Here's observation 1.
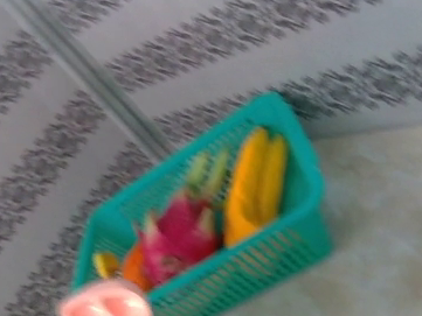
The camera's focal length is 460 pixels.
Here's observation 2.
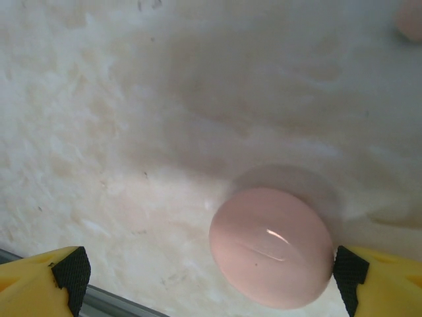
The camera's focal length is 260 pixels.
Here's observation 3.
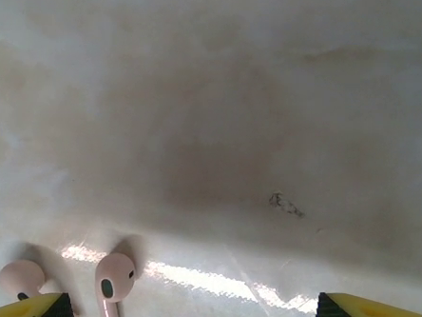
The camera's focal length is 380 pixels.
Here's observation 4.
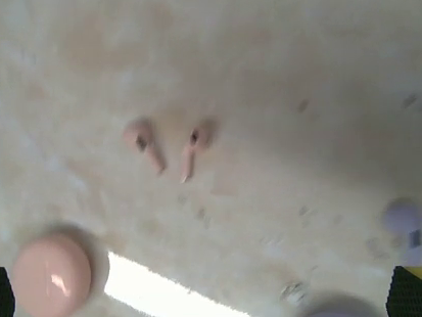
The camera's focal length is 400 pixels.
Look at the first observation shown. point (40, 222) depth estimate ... 73.7 cm
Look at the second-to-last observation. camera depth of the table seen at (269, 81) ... 11.4 cm
